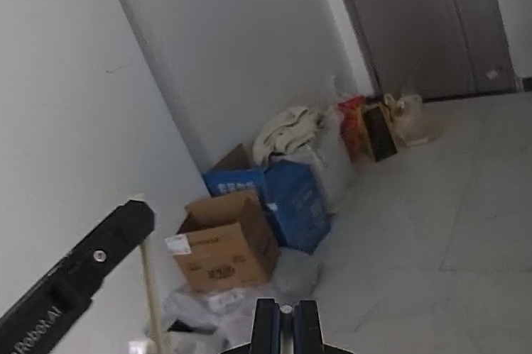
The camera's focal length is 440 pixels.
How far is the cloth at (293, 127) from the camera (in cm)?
158.5
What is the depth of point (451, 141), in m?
1.872
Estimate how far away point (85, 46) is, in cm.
109.7
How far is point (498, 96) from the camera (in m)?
2.121
